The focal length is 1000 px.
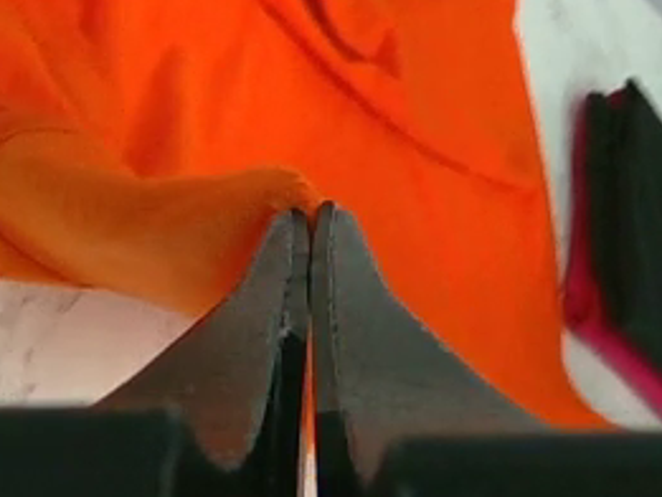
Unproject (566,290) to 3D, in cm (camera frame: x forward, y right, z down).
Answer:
(71.3, 16.6, 2.8)

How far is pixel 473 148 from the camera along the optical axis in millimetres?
648

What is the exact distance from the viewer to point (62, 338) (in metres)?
0.401

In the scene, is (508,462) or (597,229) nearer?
(508,462)

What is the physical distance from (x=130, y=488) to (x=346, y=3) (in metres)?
0.545

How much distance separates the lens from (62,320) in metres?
0.403

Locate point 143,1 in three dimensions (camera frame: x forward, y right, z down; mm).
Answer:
(438, -85, -111)

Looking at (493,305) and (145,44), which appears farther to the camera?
(493,305)

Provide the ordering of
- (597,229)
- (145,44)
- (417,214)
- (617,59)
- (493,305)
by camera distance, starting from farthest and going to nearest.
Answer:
(617,59) → (597,229) → (493,305) → (417,214) → (145,44)

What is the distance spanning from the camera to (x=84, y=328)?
1.345 ft

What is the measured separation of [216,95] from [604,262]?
350 mm

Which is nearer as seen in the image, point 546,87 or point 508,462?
point 508,462

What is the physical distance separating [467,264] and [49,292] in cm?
30.2

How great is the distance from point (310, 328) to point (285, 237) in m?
0.029

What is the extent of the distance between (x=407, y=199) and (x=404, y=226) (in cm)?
1.8

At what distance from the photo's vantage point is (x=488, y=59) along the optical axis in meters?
0.683

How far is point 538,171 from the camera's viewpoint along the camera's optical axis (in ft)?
2.312

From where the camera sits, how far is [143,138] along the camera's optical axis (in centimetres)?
43.3

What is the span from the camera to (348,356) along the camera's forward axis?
0.093m

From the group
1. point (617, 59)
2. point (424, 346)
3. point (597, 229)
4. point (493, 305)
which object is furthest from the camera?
point (617, 59)

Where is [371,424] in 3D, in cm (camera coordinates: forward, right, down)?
(7.7, 0.3, 1.3)

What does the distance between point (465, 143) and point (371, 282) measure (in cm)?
54.0

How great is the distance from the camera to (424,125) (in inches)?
23.98
